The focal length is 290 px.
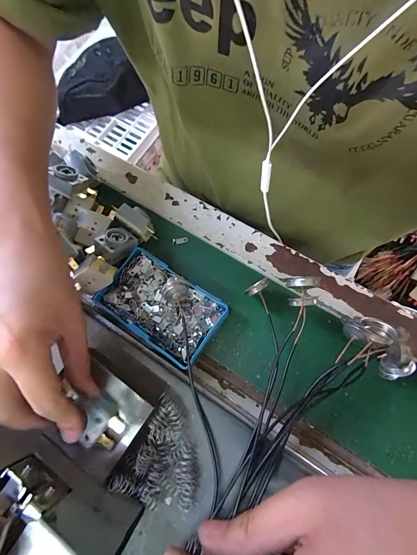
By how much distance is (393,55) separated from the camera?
15.5 centimetres

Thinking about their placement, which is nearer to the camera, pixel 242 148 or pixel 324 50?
pixel 324 50

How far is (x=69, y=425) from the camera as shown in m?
0.194

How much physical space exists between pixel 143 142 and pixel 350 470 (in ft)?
2.098

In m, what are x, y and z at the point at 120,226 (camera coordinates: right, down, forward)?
(-0.097, -0.057, 0.318)

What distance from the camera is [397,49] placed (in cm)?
15.2

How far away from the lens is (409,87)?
164 mm

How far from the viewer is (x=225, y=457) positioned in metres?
0.232

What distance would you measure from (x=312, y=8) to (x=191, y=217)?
0.200 meters

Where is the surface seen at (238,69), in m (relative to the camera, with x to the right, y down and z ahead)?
(0.023, -0.157, 0.217)

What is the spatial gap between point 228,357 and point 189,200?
0.586 ft

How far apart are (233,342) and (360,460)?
148mm

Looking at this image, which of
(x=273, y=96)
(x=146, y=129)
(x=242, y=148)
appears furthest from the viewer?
(x=146, y=129)

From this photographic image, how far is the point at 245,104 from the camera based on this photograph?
0.797 ft

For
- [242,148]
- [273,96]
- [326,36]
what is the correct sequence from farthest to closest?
[242,148], [273,96], [326,36]

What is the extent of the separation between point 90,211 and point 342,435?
1.094ft

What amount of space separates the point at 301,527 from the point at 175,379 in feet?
0.467

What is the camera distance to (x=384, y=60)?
15.8 centimetres

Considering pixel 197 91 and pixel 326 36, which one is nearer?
pixel 326 36

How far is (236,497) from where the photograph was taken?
0.220 metres

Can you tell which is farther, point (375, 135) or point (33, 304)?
point (375, 135)

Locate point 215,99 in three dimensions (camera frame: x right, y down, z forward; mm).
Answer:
(6, -154, 248)

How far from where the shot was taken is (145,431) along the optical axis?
0.231m
